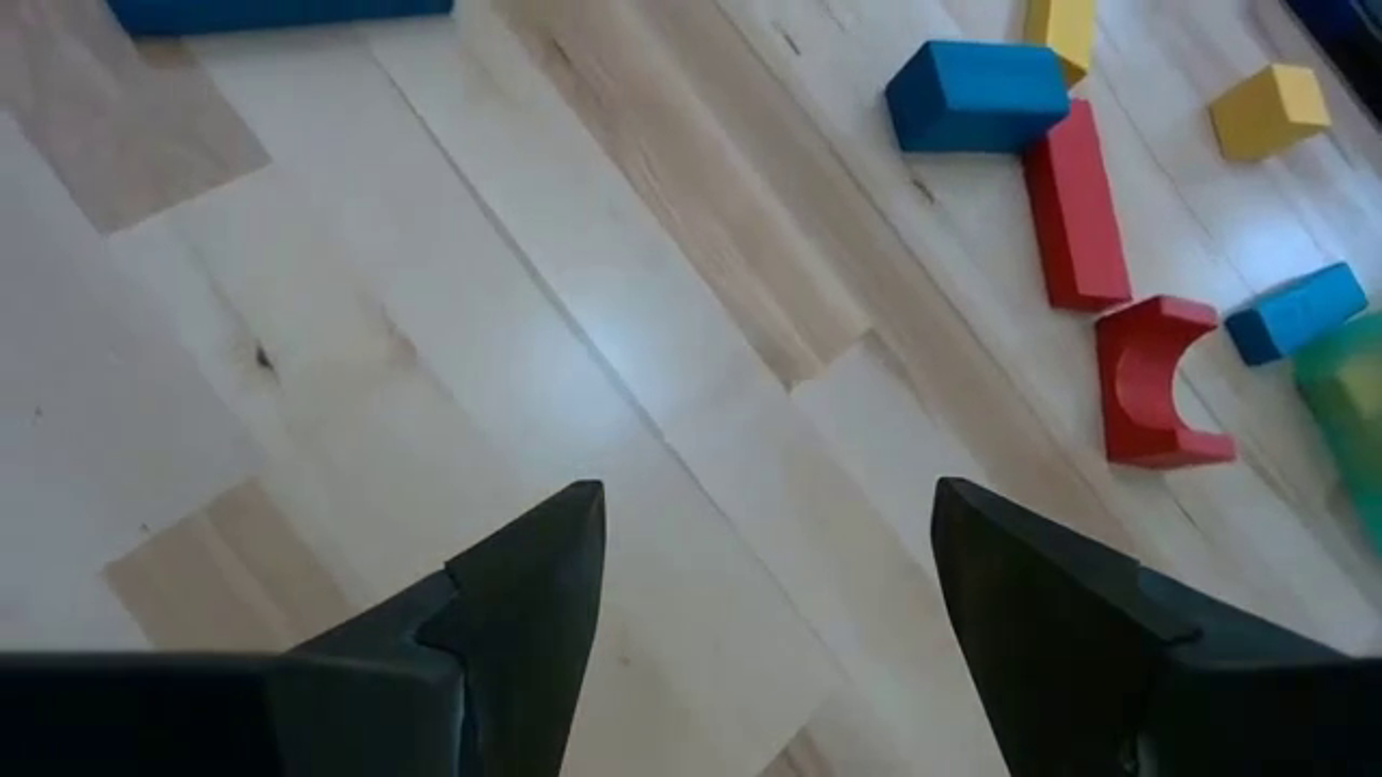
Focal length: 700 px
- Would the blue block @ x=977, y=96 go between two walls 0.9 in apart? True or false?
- False.
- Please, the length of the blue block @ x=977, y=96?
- About 2.7 in.
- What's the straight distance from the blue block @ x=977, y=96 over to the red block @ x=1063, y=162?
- About 2.2 in.
